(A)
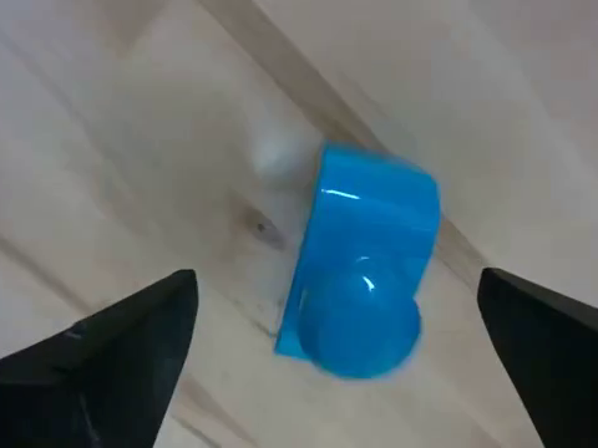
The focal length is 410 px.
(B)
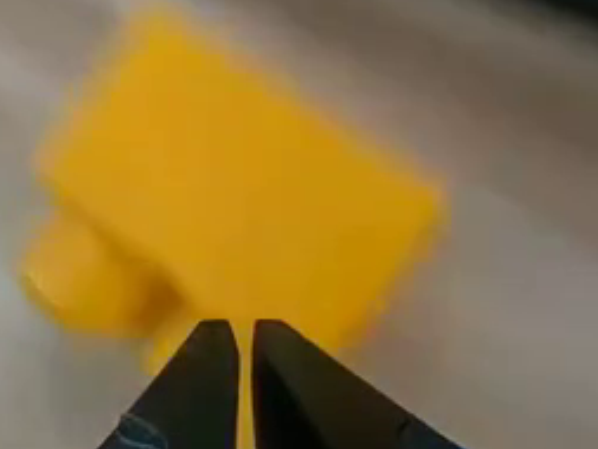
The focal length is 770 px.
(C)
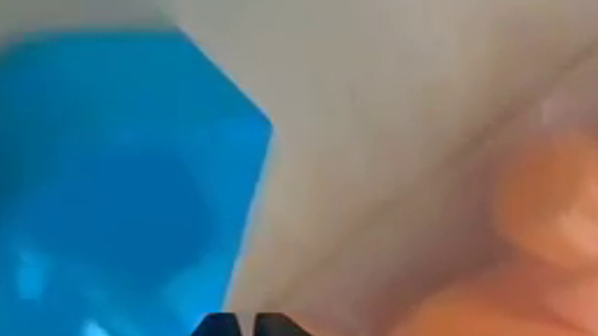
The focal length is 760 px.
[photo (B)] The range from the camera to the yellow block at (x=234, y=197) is 11.8 cm.
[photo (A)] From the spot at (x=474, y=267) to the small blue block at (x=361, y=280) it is 7.4 cm.
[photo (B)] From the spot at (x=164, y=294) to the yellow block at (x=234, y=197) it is 2.2 cm.
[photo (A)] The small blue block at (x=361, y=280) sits 9.0 cm from the camera.
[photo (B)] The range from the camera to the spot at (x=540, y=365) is 14.1 cm.
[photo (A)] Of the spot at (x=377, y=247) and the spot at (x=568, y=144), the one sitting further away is the spot at (x=568, y=144).
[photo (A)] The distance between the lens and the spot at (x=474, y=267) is 14.6 cm.
